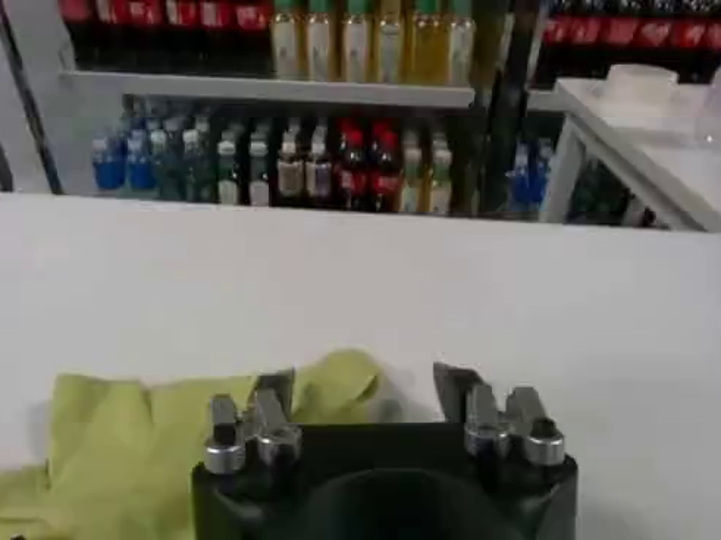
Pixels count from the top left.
What is the Euclidean distance between the spot at 303,289 and the spot at 331,203 in centimetres? A rough figure will do.
The Euclidean distance from the spot at 303,289 to the spot at 331,203 measures 91 cm.
Work out how far the spot at 304,344 is from the camera's viewpoint. Give it in centimetres. A rough figure will do.
Measured from the camera, the spot at 304,344 is 27 cm away.
Depth check: is the spot at 262,91 in front of the spot at 331,203 from the camera's point of view? Answer yes or no.
Yes
distance from the spot at 369,234 to the spot at 304,344 in centimetres? A rough figure will do.
The direct distance between the spot at 369,234 and the spot at 304,344 works out to 13 cm.
Guess how far the spot at 607,185 is from the lens. Give it in centimetres. A rough figure will do.
The spot at 607,185 lies at roughly 111 cm from the camera.
How far from the camera would you say the spot at 267,188 is in centimetres? A rough figure will do.
Measured from the camera, the spot at 267,188 is 117 cm away.
